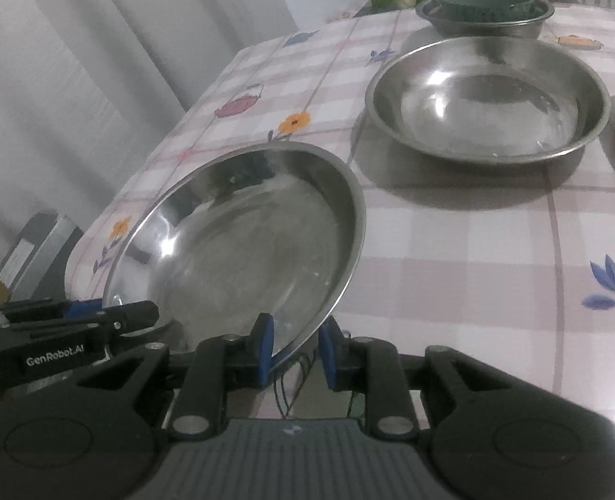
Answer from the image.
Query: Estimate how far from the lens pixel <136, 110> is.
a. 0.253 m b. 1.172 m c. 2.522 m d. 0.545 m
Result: b
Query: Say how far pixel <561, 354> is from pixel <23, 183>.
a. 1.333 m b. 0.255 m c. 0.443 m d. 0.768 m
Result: a
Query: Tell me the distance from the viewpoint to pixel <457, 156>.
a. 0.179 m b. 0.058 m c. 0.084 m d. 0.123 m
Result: a
